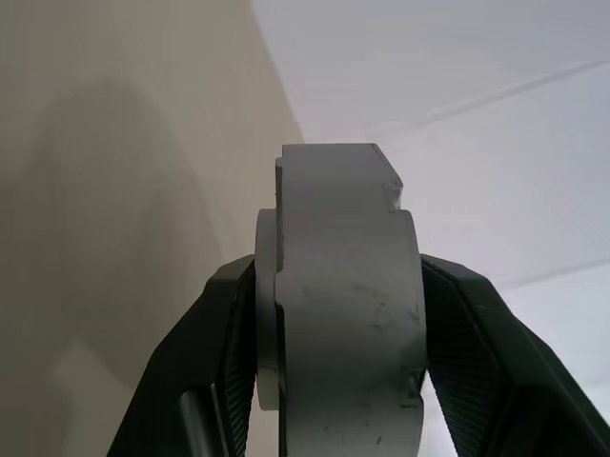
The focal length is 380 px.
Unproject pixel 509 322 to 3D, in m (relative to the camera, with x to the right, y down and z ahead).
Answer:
(0.036, 0.016, 0.064)

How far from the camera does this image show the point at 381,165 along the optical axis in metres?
0.095

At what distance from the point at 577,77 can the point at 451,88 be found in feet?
0.498

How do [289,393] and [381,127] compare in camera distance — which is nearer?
[289,393]

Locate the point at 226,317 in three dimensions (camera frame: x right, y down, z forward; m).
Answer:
(-0.014, 0.016, 0.068)

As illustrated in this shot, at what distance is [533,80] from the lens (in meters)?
0.451

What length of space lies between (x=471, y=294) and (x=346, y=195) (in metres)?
0.033

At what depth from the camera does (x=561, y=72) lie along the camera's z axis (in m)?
0.445

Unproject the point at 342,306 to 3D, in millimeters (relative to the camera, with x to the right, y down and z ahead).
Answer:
(7, 15, 72)

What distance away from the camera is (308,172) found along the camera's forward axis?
0.090 meters

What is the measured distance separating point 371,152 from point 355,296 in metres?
0.044

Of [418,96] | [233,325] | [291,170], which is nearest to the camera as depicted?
[233,325]

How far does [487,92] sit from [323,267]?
0.483m

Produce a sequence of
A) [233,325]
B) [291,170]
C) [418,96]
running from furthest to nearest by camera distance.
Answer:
[418,96], [291,170], [233,325]

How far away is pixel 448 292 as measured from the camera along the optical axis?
0.244ft

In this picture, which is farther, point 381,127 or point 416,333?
point 381,127

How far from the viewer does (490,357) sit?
0.060 meters

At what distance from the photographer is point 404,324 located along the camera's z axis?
2.81 inches

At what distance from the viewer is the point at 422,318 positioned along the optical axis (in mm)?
72

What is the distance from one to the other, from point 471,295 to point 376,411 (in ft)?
0.097

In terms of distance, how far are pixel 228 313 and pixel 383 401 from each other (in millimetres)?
35

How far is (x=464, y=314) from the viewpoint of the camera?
2.69 inches

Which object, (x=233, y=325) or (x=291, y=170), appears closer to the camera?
(x=233, y=325)
